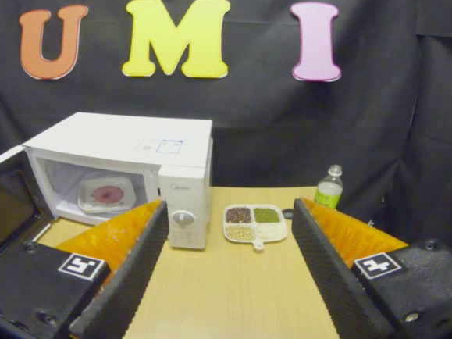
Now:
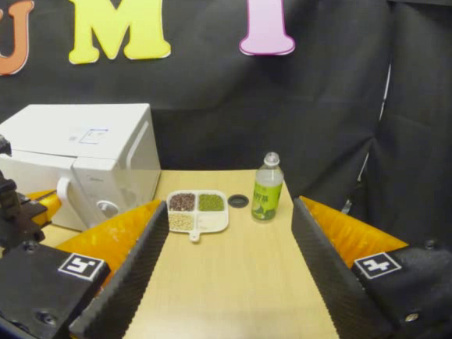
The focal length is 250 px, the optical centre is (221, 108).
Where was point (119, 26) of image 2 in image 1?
[179, 44]
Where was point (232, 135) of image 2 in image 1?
[277, 155]
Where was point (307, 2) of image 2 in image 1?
[351, 34]
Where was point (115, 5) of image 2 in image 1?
[176, 22]
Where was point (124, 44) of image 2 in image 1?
[182, 61]
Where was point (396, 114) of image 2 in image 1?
[422, 136]
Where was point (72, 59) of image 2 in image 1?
[125, 71]
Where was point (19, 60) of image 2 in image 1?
[65, 66]
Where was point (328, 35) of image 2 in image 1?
[367, 64]
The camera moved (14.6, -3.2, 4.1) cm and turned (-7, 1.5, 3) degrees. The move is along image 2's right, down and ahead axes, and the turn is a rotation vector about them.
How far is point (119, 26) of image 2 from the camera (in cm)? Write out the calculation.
In image 1: (179, 44)
Lens distortion: too large to triangulate
Estimated depth ≈ 70.1 cm
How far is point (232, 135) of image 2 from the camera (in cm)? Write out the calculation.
In image 1: (277, 155)
Lens distortion: too large to triangulate
Estimated depth ≈ 84.0 cm
